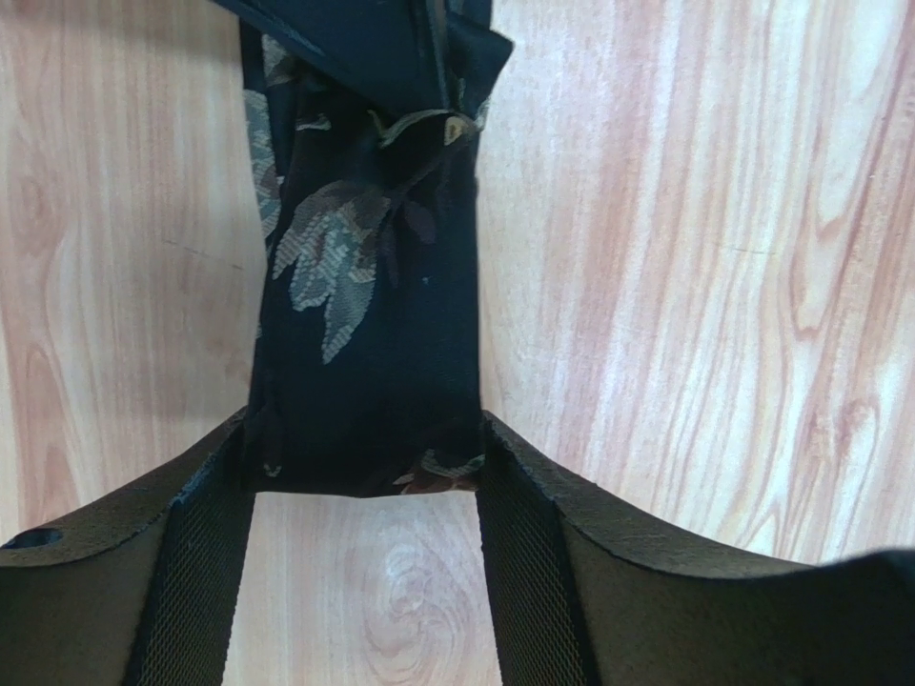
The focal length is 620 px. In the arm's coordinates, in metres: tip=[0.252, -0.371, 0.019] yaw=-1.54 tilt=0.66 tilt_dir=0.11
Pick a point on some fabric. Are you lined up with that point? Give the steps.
Fabric: pixel (362, 415)
Going straight down, the gripper lands at: (365, 428)
Error right in the picture: about 0.000 m
Error up in the picture: about 0.009 m
Picture right, in the arm's axes = (cos(yaw), sin(yaw)) = (cos(-1.54), sin(-1.54)) = (0.031, -1.000)
Picture up, in the arm's axes = (-sin(yaw), cos(yaw)) = (1.000, 0.031)
Move = error right * picture right + error up * picture up = 0.000 * (0.031, -1.000) + 0.009 * (1.000, 0.031) = (0.009, 0.000) m
Target = tip + move = (0.252, -0.371) + (0.009, 0.000) = (0.261, -0.371) m
Length of the move = sqrt(0.009^2 + 0.000^2) = 0.009 m
Lined up (within 0.02 m)? 0.009 < 0.02, so yes
